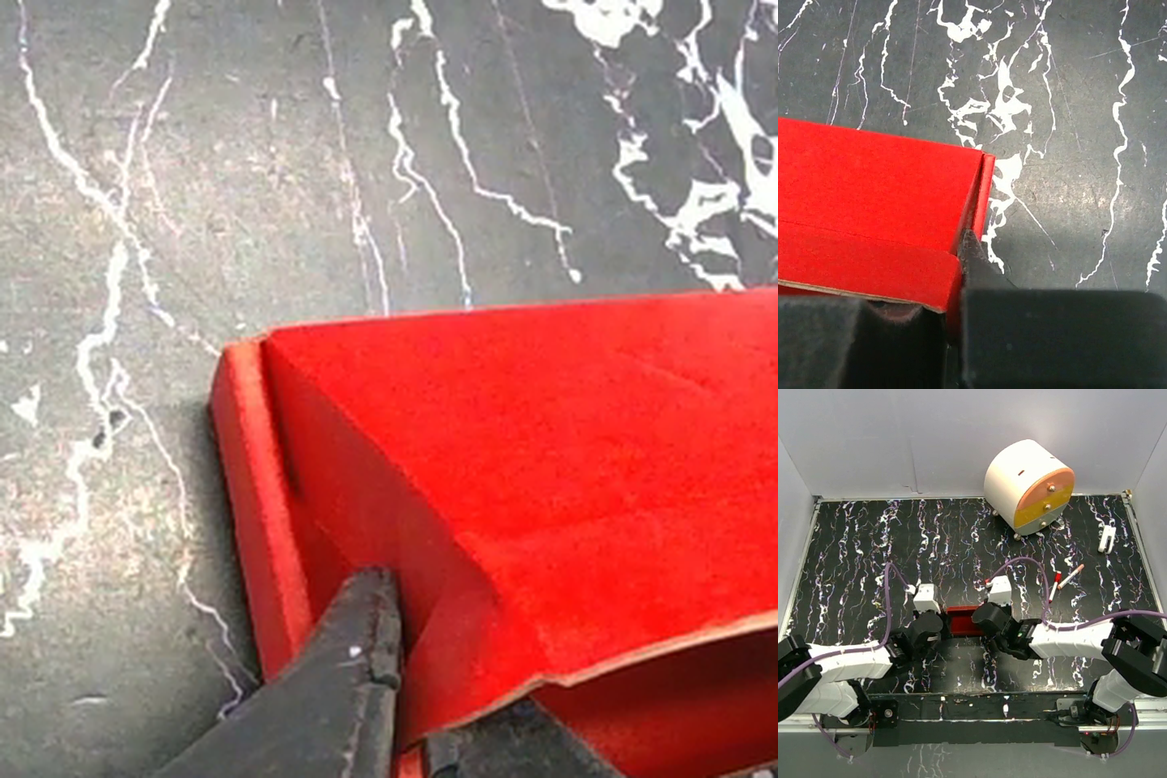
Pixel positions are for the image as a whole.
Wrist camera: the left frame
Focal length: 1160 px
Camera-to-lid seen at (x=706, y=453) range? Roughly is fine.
14cm.
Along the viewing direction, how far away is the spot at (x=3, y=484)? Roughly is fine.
19cm.
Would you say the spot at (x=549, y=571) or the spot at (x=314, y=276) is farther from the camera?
The spot at (x=314, y=276).
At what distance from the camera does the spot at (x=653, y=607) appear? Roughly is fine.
10cm.
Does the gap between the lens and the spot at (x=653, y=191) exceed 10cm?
Yep.
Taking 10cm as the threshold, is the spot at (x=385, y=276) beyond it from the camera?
Yep.
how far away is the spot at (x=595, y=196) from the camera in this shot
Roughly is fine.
24cm.
